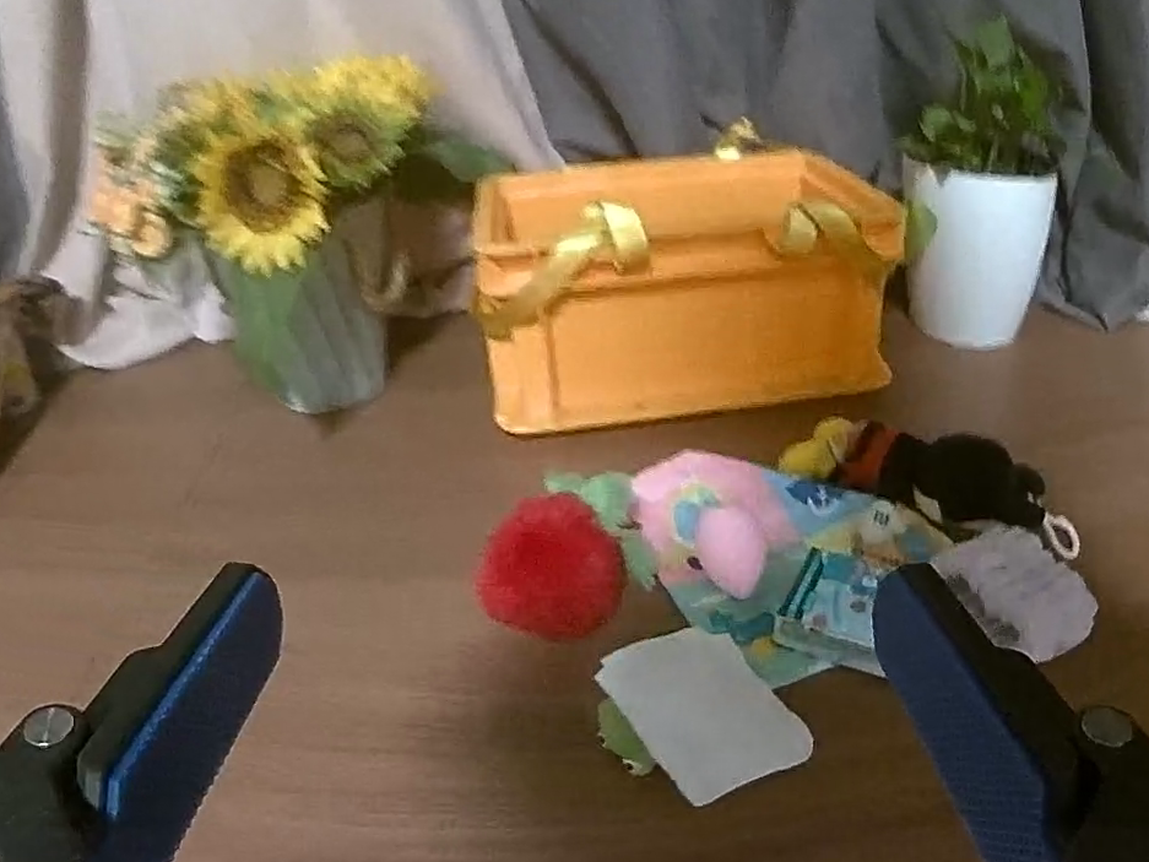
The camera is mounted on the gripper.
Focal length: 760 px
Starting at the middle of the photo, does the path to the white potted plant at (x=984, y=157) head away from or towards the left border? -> Away from.
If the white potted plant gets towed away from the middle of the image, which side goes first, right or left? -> Right.
